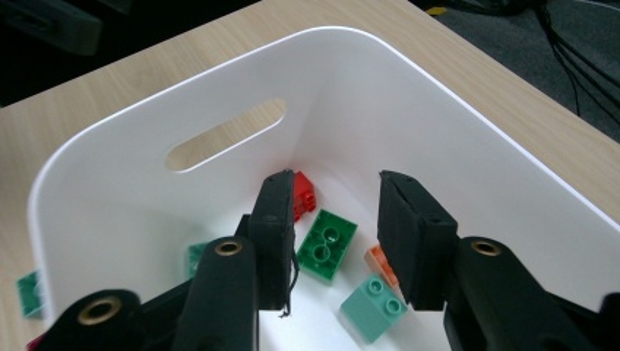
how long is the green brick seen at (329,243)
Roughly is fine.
5cm.
